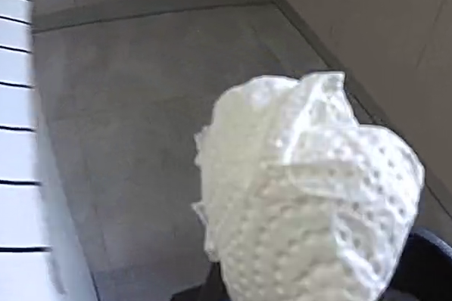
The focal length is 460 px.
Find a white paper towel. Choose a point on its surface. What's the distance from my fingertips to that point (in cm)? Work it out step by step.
Where the fingertips would meet: at (290, 259), depth ~ 13.1 cm
White paper towel: at (307, 209), depth ~ 8.1 cm
Forward = object depth - fingertip depth = 8.1 - 13.1 = -5.0 cm
Right of the fingertips ~ 0.3 cm
Down from the fingertips ~ -2.2 cm
Distance = sqrt(forward**2 + right**2 + down**2) = sqrt((-5.0)**2 + 0.3**2 + (-2.2)**2) = 5.5 cm
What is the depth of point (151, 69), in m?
1.537
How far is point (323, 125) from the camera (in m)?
0.090
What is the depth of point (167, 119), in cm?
139.0
